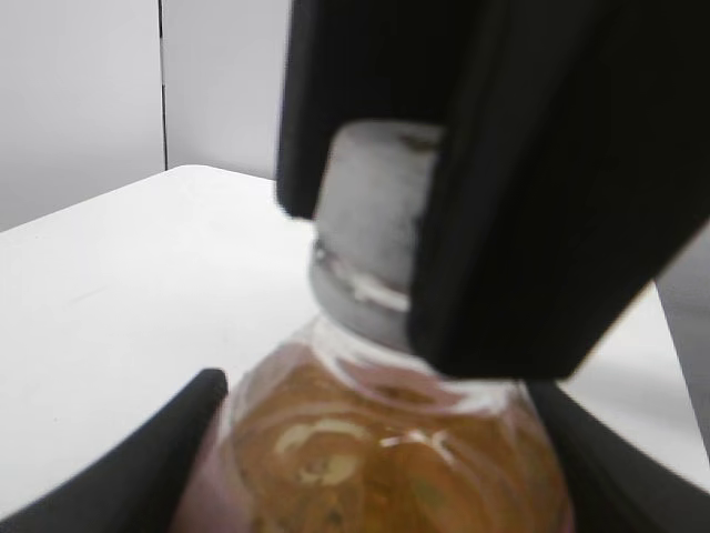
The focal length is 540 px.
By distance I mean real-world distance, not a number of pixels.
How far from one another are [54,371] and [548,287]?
1.117 ft

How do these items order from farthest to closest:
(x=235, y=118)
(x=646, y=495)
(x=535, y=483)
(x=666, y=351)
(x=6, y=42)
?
1. (x=235, y=118)
2. (x=6, y=42)
3. (x=666, y=351)
4. (x=535, y=483)
5. (x=646, y=495)

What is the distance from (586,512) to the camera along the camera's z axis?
0.081 meters

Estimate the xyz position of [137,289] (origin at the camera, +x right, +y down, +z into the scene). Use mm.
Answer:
(-168, 32, 424)

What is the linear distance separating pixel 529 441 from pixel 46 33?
634mm

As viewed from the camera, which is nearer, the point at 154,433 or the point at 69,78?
the point at 154,433

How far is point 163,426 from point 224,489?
0.050 feet

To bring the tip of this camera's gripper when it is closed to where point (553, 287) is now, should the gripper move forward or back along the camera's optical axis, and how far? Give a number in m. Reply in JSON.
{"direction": "back", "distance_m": 0.058}

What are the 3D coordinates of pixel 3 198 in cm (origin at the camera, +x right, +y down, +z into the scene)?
(-36.9, -5.3, 58.0)

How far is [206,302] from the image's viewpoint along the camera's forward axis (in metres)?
0.417

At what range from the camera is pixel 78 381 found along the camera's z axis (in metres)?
0.322

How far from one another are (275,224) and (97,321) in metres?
0.223

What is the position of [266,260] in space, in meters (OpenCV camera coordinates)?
(-0.080, 0.011, 0.493)

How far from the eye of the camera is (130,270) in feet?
1.475

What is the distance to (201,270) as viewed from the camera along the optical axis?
1.519 feet

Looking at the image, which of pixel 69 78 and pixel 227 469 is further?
pixel 69 78

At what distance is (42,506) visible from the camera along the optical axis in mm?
72

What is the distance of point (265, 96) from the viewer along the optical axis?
664 mm

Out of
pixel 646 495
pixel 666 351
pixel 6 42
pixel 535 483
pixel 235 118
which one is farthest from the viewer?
pixel 235 118

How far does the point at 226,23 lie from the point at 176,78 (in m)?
0.104

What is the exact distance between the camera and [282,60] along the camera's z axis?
0.639 metres

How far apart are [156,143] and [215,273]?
0.357 meters

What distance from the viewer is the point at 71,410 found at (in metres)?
0.302

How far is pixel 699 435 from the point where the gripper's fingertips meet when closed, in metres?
0.311

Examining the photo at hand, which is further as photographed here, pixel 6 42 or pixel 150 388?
pixel 6 42

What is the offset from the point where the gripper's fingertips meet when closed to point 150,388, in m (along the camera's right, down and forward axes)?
(-0.123, 0.047, 0.204)

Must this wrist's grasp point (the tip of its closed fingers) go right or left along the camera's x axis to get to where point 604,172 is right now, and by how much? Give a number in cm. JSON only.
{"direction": "right", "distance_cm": 2.2}
